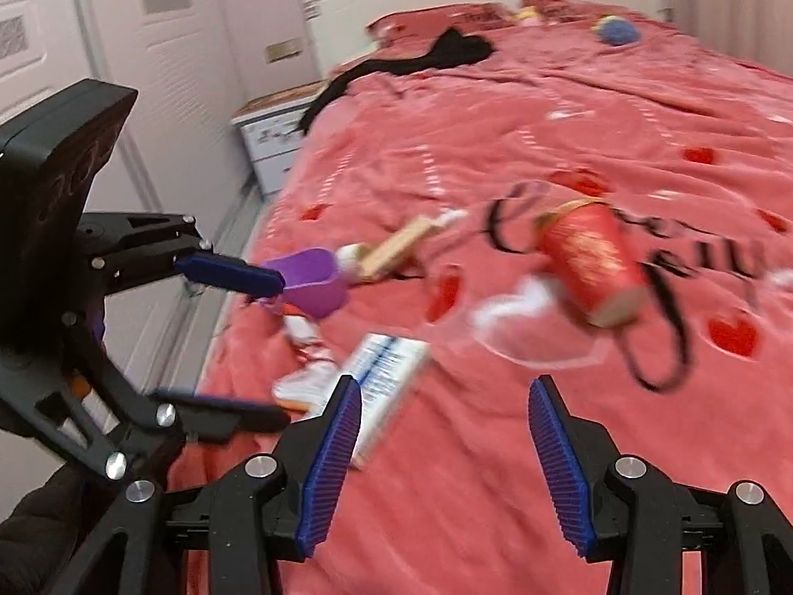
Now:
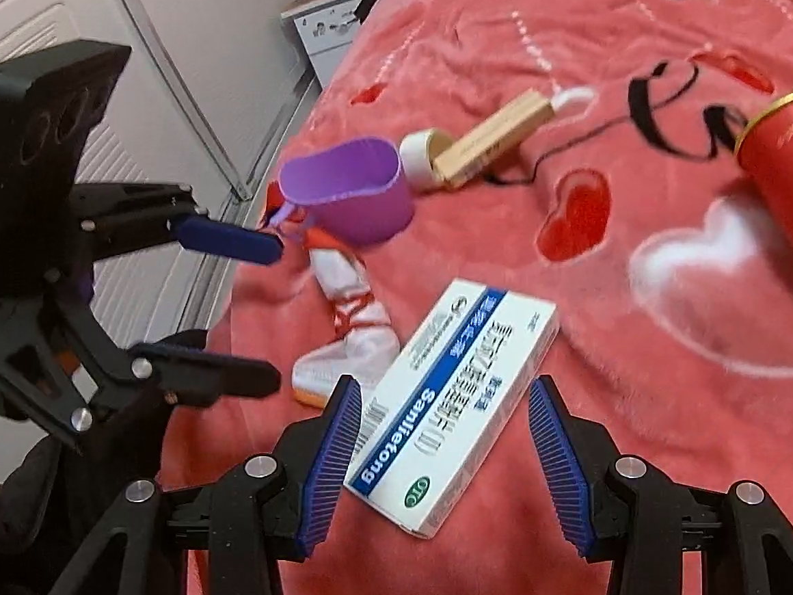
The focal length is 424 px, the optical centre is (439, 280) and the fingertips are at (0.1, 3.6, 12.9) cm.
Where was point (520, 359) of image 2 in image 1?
[406, 369]
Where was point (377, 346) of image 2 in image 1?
[326, 371]
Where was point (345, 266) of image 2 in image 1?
[306, 325]
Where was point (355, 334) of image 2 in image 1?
[313, 364]
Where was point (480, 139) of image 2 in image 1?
[389, 249]
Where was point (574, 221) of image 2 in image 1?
[444, 297]
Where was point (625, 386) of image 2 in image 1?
[469, 384]
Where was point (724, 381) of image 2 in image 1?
[526, 374]
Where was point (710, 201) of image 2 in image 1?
[523, 276]
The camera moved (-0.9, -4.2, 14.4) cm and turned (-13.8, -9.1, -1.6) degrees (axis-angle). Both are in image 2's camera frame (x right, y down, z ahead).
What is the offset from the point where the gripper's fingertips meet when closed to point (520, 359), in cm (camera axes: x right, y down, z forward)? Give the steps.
Match in image 1: (406, 369)
Lens distortion: small
Corrected for the turn = (406, 369) rotated by (13.8, 9.1, 1.6) degrees = (473, 265)
Shift in y = 265 - 359 = -94 px
Pixels from centre = 265 - 280 = -15 px
Depth = (focal length * move down - pixels from centre * move ahead) / shift = (424 * (-4.2) - (-15) * 14.4) / (-94) = (-1780.8 - (-216)) / (-94) = -1564.8 / (-94) = 16.6 cm
Right of the camera: about 3.3 cm
Down from the camera: about 3.2 cm
Offset = (right, down, depth) - fingertips = (3.3, 3.2, 16.6) - (0.1, 3.6, 12.9) = (3.2, -0.4, 3.7) cm
Is that point where the fingertips would close? no
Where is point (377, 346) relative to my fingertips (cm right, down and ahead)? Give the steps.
Match in image 1: (326, 371)
Lens distortion: small
Corrected for the turn = (326, 371) rotated by (13.8, 9.1, 1.6) degrees = (397, 264)
Shift in y = 264 - 346 = -82 px
Pixels from centre = 264 - 280 = -16 px
Depth = (focal length * move down - pixels from centre * move ahead) / shift = (424 * (-4.2) - (-16) * 14.4) / (-82) = (-1780.8 - (-230.4)) / (-82) = -1550.4 / (-82) = 18.9 cm
Right of the camera = (x - centre x) * depth / focal length = (377 - 439) * 18.9 / 424 = -2.8 cm
Down from the camera = (y - centre y) * depth / focal length = (346 - 280) * 18.9 / 424 = 2.9 cm
Offset = (right, down, depth) - fingertips = (-2.8, 2.9, 18.9) - (0.1, 3.6, 12.9) = (-2.9, -0.7, 6.0) cm
Is that point where the fingertips would close? no
